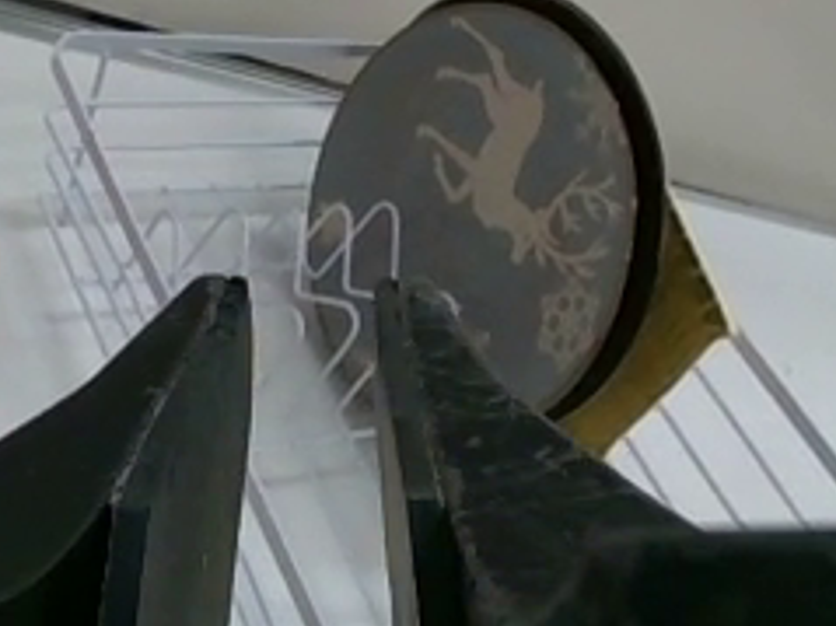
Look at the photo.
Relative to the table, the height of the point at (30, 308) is 0.0 centimetres.
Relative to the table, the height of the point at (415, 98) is 13.0 centimetres.
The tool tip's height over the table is 39.9 centimetres.
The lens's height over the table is 49.9 centimetres.
